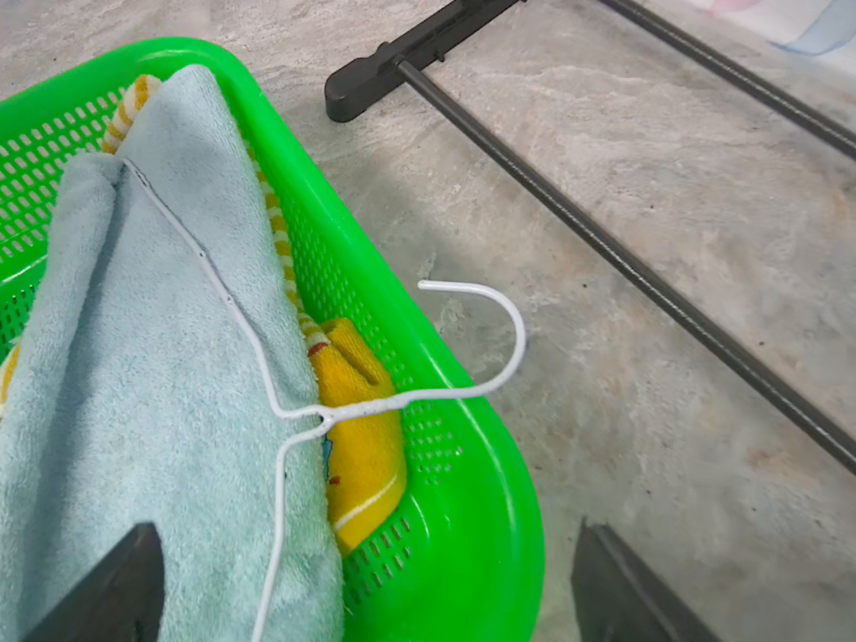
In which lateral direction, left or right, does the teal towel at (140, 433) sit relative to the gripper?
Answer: left
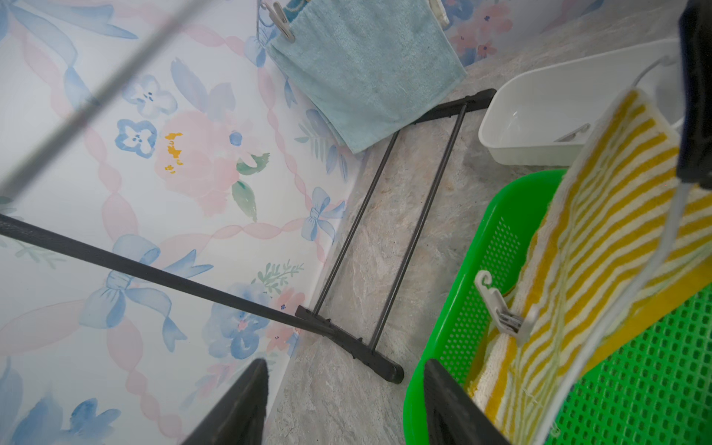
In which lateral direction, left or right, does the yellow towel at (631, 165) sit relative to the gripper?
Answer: right
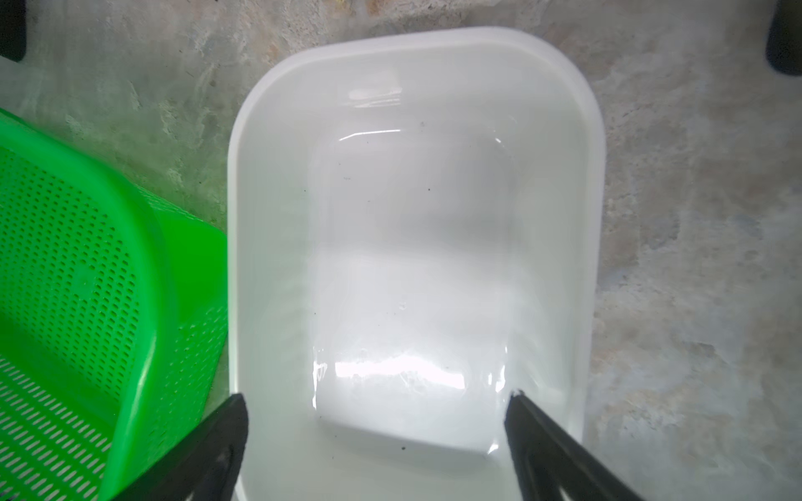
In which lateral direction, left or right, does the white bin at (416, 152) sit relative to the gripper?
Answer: right
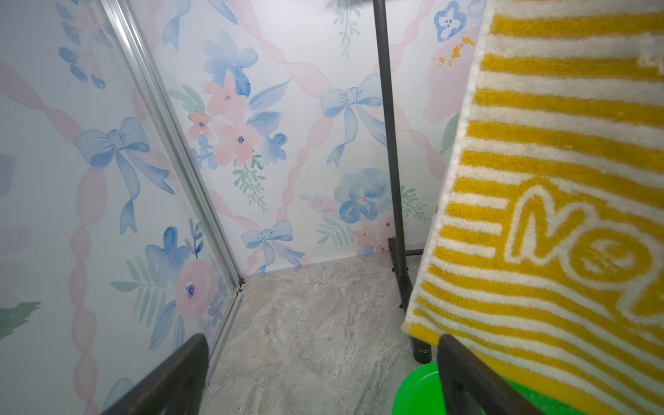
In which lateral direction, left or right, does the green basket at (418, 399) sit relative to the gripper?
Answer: right
